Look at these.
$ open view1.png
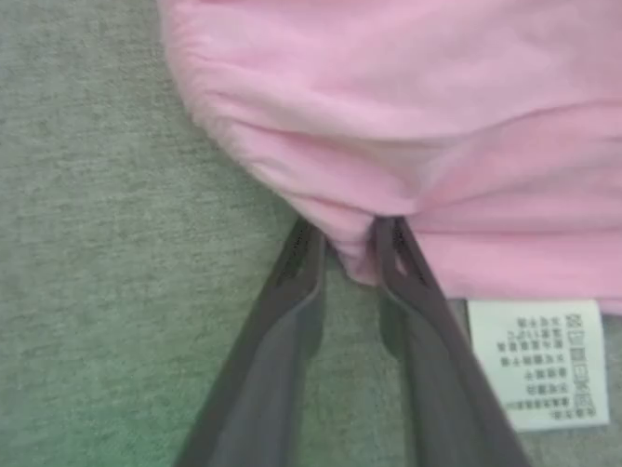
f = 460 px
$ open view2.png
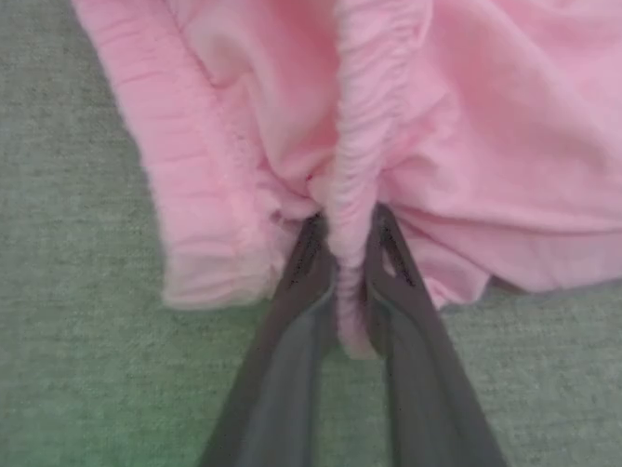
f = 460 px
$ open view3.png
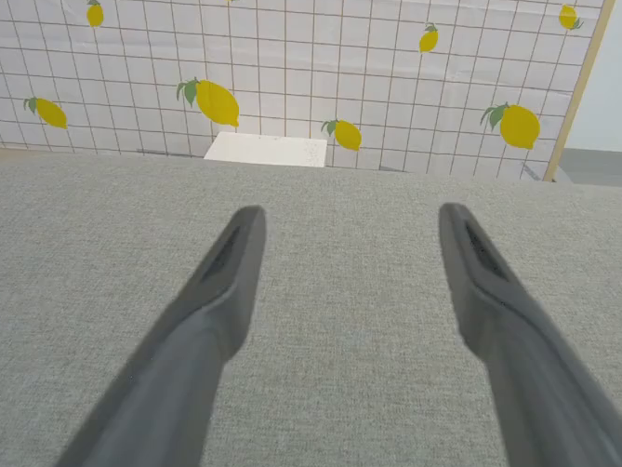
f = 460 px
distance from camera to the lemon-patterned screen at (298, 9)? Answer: 736 millimeters or so.
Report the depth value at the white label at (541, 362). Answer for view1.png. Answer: Depth: 95 millimeters.
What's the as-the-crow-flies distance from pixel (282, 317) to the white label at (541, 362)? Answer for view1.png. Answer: I'd say 59 millimeters.
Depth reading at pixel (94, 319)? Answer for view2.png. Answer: About 92 millimeters from the camera.
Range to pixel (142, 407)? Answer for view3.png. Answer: 65 millimeters, roughly.
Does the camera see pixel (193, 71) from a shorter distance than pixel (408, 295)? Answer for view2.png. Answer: no
